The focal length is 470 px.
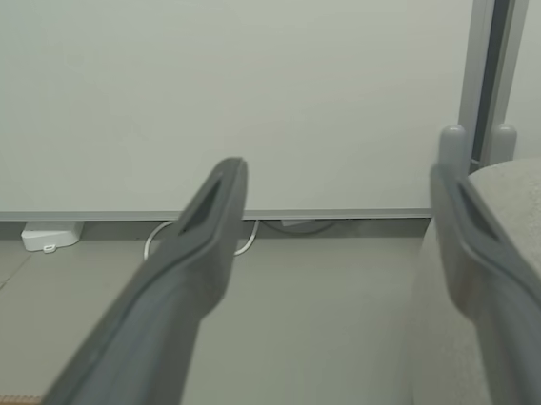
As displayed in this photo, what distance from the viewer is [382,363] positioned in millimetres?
649

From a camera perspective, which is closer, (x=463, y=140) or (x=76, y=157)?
(x=463, y=140)

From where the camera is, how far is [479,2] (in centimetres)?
57.7

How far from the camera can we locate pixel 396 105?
0.681 meters

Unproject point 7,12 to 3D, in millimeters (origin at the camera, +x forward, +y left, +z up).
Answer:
(681, 369, 268)

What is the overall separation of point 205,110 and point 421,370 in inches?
19.15

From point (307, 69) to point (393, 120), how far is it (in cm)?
15.5

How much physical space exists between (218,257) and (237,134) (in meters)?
0.670

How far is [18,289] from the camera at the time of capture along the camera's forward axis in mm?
853

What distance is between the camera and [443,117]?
682 millimetres

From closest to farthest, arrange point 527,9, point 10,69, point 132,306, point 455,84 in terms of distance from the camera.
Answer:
point 132,306, point 527,9, point 455,84, point 10,69

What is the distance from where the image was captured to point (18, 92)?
0.753 meters

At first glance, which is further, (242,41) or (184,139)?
(184,139)

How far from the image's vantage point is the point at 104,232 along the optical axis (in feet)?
3.128

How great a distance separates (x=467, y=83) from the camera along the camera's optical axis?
2.117 feet

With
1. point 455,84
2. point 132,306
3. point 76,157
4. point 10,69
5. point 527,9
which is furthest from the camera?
point 76,157

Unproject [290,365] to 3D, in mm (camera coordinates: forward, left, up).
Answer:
(668, -30, -222)

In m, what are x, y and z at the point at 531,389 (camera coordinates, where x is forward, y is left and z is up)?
(0.059, -0.034, -0.025)

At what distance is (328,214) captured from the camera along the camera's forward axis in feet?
2.672

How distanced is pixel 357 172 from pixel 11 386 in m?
0.568

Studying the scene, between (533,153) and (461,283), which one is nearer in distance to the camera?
(461,283)

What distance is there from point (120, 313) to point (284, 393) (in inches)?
23.93

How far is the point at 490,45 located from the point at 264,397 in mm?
573
